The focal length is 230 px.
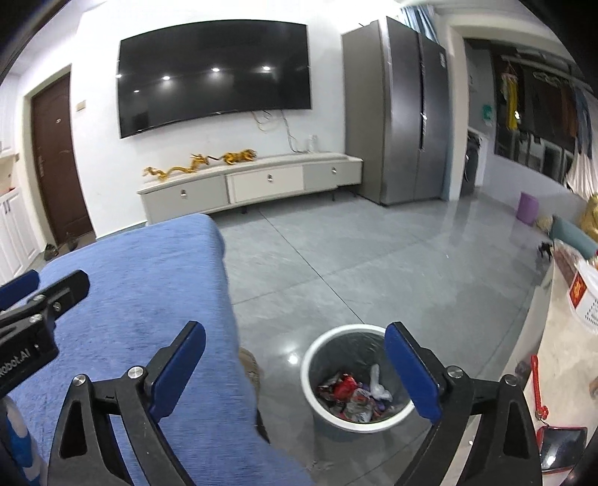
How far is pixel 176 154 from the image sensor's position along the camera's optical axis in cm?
145.6

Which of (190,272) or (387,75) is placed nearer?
(190,272)

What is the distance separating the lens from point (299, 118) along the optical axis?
5.672 ft

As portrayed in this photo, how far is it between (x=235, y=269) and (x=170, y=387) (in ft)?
3.685

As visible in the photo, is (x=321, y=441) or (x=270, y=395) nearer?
(x=321, y=441)

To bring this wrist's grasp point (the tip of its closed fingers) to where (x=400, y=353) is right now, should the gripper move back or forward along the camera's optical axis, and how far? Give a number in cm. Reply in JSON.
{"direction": "back", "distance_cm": 3.6}

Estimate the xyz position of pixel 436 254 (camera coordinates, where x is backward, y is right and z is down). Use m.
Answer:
(-1.226, 0.867, -0.036)

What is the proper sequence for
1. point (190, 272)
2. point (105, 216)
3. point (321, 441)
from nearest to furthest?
point (190, 272) < point (321, 441) < point (105, 216)

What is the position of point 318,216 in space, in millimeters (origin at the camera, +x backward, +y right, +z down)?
(-1710, 175, -331)

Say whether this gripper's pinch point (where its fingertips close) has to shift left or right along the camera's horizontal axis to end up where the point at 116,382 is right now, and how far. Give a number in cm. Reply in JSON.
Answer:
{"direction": "left", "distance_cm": 6.6}

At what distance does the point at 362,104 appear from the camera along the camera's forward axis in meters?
1.605

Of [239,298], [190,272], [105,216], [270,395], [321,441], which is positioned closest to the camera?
[190,272]

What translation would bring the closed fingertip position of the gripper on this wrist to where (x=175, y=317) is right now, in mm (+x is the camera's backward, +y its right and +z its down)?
(-126, -153, 35)

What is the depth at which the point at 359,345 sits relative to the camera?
51.0 centimetres

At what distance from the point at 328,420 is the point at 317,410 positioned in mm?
28

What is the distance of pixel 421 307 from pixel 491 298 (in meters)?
0.477

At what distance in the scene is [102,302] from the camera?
10.75 inches

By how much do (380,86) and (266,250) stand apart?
156.0 centimetres

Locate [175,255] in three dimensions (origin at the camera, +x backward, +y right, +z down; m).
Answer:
(-0.379, -0.218, -0.009)

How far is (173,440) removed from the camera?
12.8cm

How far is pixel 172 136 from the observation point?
4.504ft

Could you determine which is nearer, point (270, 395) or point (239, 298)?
point (270, 395)

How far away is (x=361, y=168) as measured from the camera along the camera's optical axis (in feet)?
6.296

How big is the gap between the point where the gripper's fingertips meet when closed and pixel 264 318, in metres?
0.783

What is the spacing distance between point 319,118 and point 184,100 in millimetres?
1186

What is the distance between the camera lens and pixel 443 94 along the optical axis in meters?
1.429

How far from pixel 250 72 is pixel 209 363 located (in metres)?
1.915
